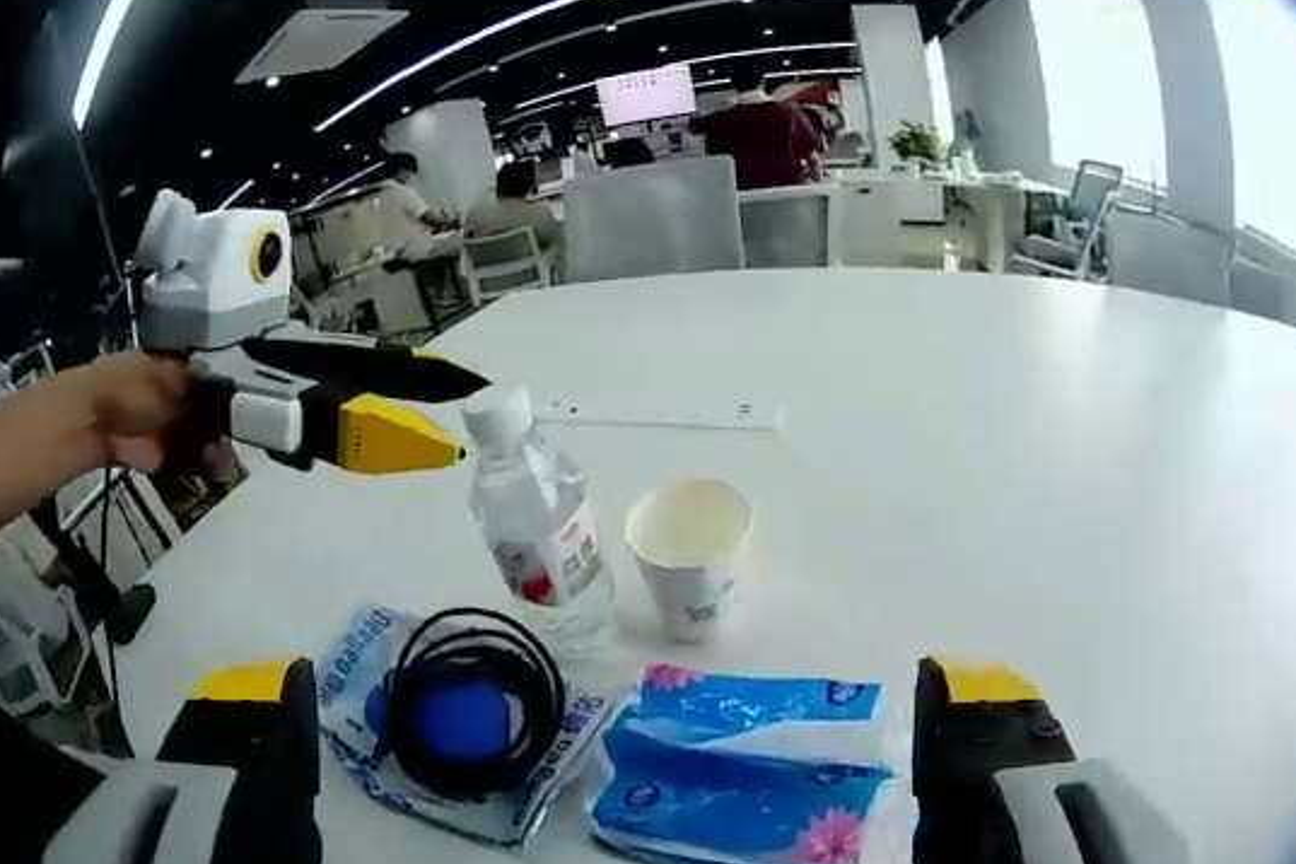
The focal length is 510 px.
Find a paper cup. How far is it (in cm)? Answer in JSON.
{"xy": [686, 532], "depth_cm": 29.3}
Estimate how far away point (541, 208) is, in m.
2.77
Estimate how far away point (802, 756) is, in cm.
17.7
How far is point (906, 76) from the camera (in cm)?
335.0
